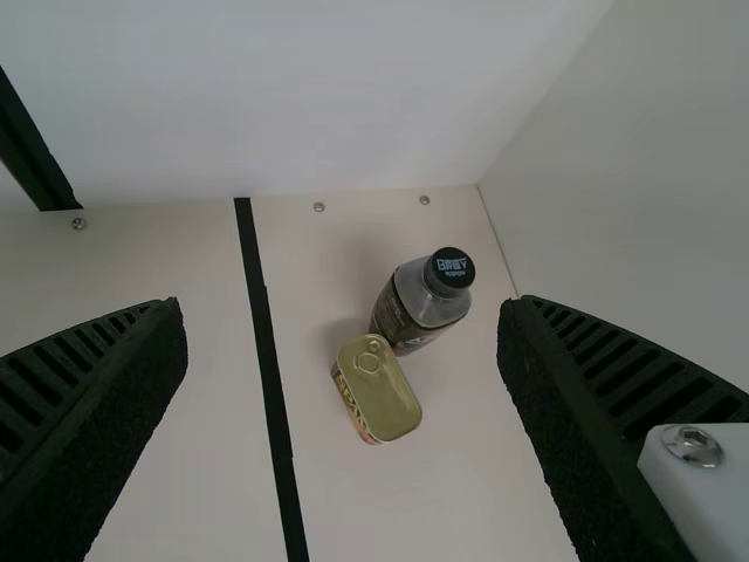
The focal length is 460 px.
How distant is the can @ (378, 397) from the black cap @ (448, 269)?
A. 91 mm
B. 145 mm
B. 145 mm
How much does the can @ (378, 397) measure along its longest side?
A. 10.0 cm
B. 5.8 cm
A. 10.0 cm
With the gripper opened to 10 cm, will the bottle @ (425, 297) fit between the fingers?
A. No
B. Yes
B. Yes
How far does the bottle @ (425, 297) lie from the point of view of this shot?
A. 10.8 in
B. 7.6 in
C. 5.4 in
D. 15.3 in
D. 15.3 in
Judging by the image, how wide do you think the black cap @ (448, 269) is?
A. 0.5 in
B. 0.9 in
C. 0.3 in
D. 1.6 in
D. 1.6 in
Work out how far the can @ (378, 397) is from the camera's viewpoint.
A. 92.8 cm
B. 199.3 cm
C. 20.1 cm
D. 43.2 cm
D. 43.2 cm
